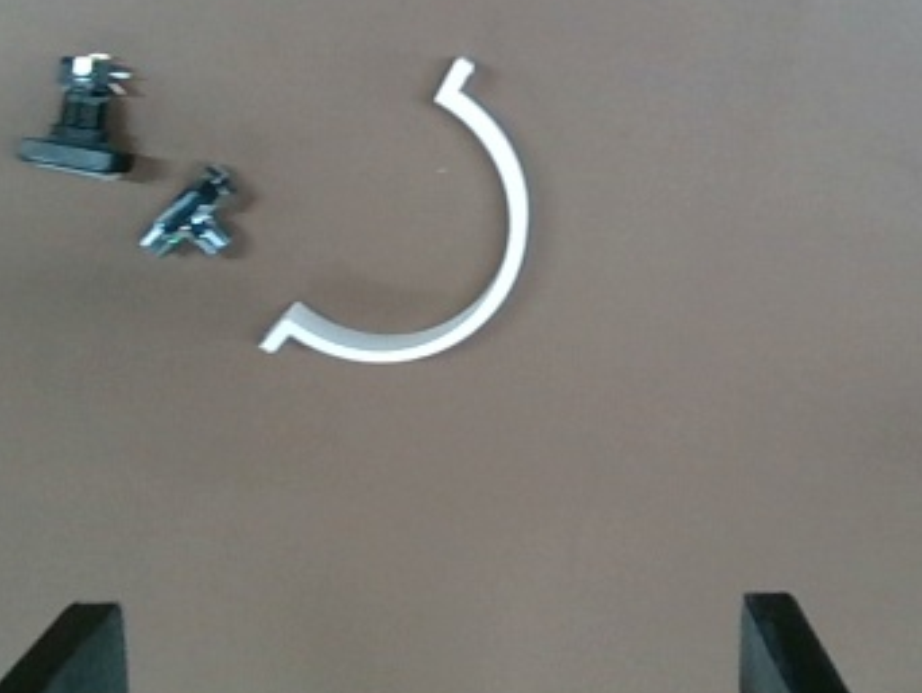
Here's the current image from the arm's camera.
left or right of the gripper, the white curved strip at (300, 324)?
left
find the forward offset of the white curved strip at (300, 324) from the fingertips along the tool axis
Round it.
42 cm
